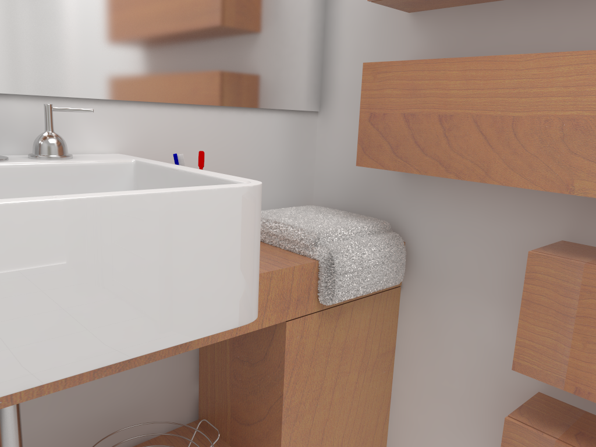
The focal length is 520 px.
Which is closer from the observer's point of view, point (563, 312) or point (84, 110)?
point (563, 312)

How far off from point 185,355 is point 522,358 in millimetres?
847

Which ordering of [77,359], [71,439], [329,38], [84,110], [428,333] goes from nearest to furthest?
[77,359] → [84,110] → [71,439] → [428,333] → [329,38]

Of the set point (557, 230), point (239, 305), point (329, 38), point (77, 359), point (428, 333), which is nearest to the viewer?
point (77, 359)

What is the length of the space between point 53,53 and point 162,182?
36 cm

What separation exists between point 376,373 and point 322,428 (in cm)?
22

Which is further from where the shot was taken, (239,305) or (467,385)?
(467,385)

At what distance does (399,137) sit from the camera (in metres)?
1.17

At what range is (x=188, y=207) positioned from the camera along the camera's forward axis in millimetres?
692

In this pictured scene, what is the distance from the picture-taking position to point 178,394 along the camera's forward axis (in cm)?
141

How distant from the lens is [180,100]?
1246 mm

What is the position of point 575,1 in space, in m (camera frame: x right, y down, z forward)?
(0.55, -0.44, 1.02)

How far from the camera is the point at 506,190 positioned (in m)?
1.17

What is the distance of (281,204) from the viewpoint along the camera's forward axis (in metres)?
1.54

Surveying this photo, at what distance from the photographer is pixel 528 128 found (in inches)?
37.6

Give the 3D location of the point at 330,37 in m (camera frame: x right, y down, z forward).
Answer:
(0.09, -0.54, 1.51)

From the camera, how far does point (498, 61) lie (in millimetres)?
983

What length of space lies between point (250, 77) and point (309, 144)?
0.30m

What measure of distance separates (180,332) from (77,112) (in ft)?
1.77

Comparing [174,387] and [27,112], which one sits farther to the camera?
[174,387]

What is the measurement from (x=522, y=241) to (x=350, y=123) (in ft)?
1.91

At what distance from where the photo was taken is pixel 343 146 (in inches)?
59.5

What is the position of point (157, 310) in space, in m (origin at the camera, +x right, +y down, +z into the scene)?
(-0.19, 0.12, 0.69)
